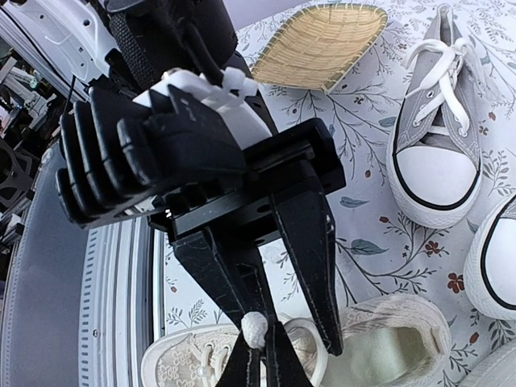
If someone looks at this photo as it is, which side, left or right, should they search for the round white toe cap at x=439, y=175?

right

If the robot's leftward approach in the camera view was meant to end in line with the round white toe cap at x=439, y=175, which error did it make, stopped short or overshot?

overshot

